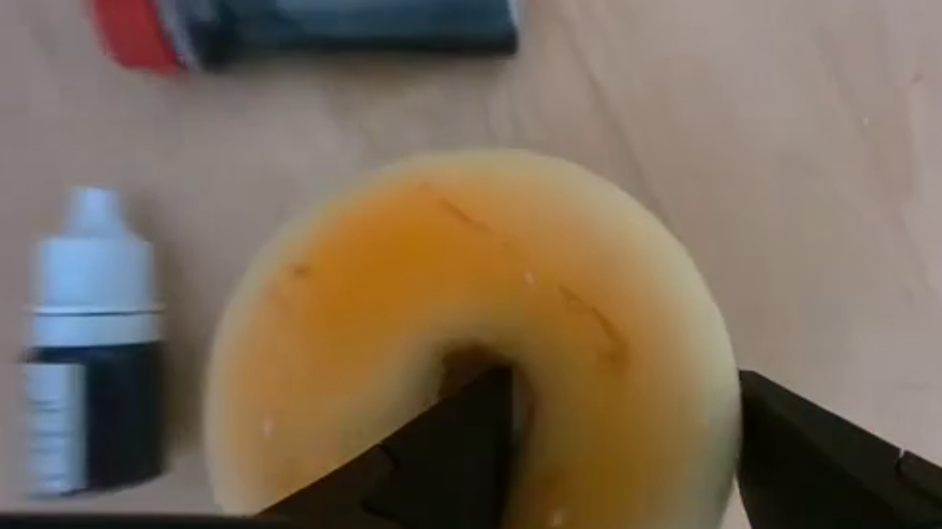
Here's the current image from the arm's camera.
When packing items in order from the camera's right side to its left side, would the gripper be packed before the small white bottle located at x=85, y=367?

Yes

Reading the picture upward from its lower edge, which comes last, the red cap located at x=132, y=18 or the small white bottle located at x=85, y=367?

The red cap

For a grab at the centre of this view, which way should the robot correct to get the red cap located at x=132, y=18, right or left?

Left

